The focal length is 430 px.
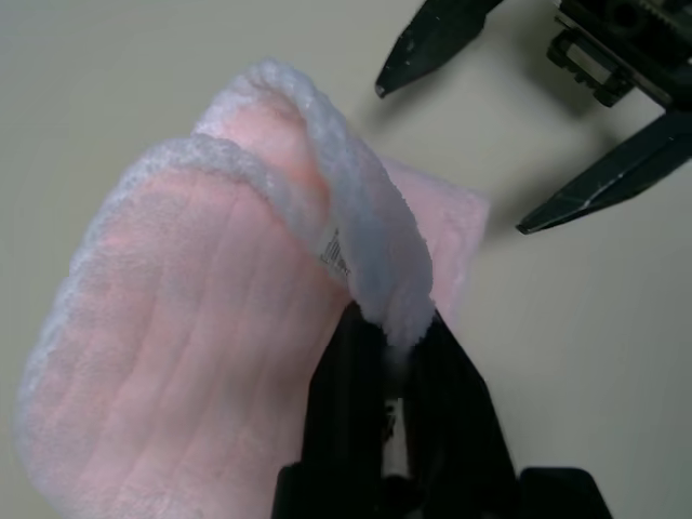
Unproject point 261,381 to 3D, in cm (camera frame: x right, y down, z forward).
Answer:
(-2.7, 3.7, 14.0)

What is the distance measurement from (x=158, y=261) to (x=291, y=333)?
4.9 cm

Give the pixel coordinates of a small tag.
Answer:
[337, 250]

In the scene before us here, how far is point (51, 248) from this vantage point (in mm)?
222

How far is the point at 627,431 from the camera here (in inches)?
6.45

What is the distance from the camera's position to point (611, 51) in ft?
0.477

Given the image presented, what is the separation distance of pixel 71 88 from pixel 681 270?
12.73 inches

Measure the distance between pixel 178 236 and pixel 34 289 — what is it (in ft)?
0.445

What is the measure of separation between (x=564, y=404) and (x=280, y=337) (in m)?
0.117

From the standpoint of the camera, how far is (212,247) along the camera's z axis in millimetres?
138

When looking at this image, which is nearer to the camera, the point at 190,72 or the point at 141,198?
the point at 141,198

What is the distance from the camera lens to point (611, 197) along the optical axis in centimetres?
13.0

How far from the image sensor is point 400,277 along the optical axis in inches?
3.72

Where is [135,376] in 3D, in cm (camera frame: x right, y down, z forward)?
(-6.6, 3.4, 13.5)

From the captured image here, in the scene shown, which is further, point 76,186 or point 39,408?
point 76,186

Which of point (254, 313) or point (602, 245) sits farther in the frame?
point (602, 245)

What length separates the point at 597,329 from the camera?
0.569 feet

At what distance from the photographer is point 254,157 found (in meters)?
0.126
